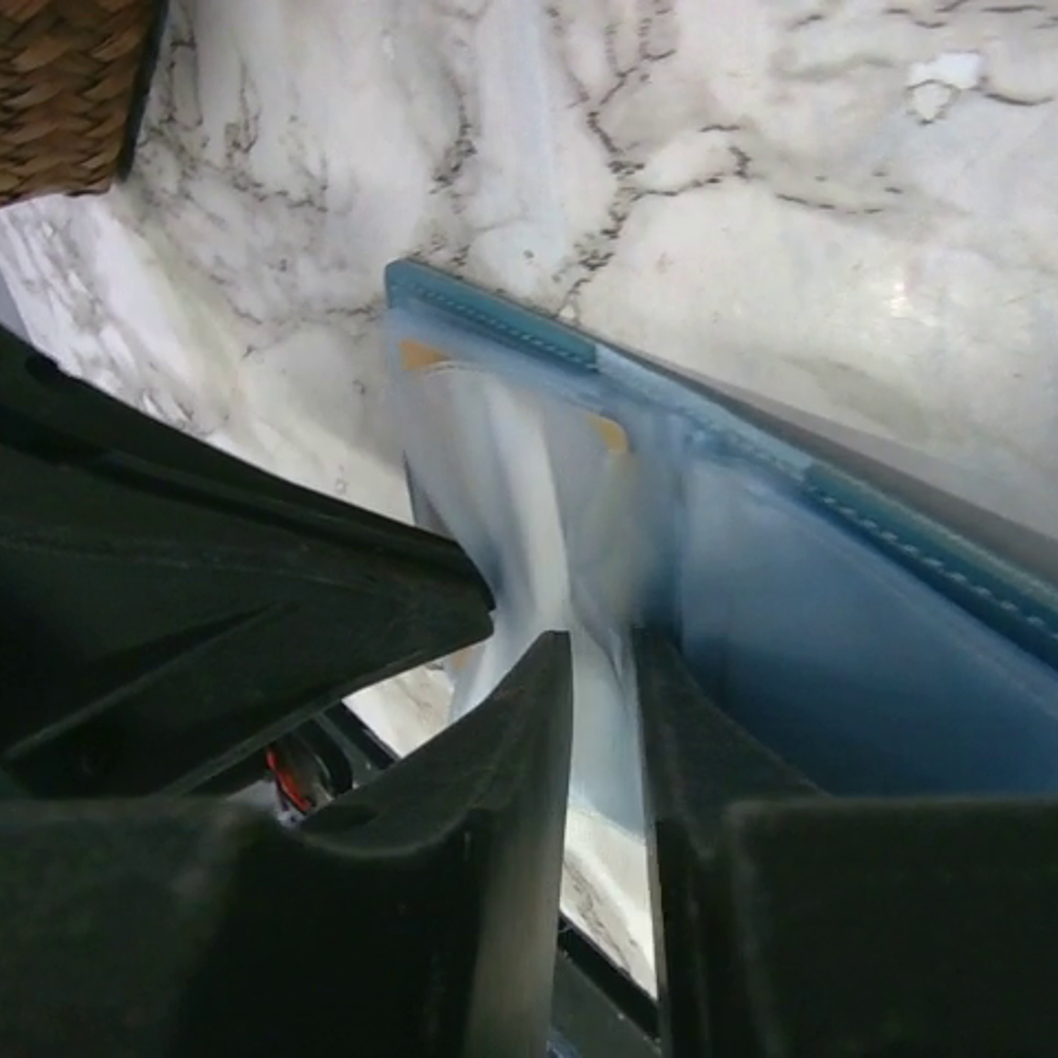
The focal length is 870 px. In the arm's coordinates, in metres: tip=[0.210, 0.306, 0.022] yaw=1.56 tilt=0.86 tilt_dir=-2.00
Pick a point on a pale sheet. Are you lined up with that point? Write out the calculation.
Pale sheet: pixel (525, 530)
Spot straight below the gripper: (615, 642)
Offset right in the picture ≈ -0.023 m
Offset up in the picture ≈ 0.013 m
Picture right, in the arm's axes = (cos(yaw), sin(yaw)) = (cos(1.56), sin(1.56)) = (0.011, 1.000)
Picture up, in the arm's axes = (-sin(yaw), cos(yaw)) = (-1.000, 0.011)
Move = offset right × picture right + offset up × picture up = -0.023 × (0.011, 1.000) + 0.013 × (-1.000, 0.011) = (-0.013, -0.023) m
Goal = tip + move = (0.210, 0.306) + (-0.013, -0.023) = (0.197, 0.283) m
Length of the move = √((-0.013)² + (-0.023)²) = 0.026 m
Lined up (within 0.02 m)? 0.026 ≥ 0.02, so no
